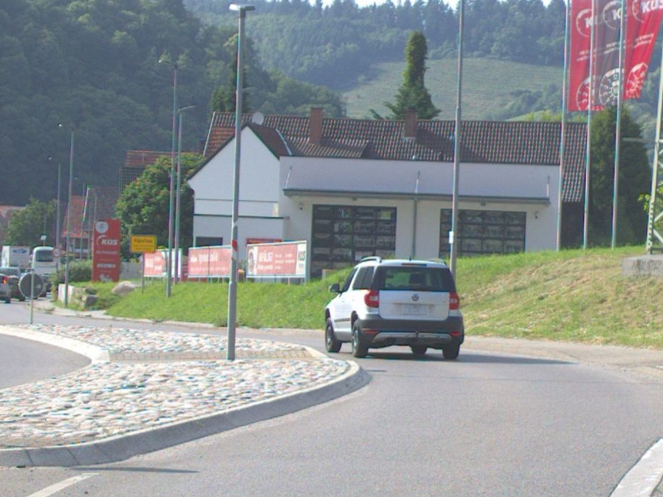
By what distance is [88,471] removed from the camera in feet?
58.3

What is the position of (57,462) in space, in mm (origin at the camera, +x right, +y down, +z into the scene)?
(-2041, 1591, 18608)

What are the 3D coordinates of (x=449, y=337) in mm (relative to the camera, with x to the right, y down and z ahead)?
(1906, 1426, 40088)

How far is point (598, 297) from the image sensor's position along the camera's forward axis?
5013 centimetres

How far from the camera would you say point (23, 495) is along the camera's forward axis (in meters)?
15.8

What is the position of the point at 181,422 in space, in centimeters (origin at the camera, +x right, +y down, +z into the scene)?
(-126, 145, 2096)

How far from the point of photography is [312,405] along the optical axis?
25.2 m

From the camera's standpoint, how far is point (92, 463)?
61.6ft

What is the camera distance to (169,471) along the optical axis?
17.7 m

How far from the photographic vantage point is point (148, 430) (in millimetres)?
19808

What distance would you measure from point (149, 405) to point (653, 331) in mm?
23201

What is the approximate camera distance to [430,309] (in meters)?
40.0

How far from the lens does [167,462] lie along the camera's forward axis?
18423 mm
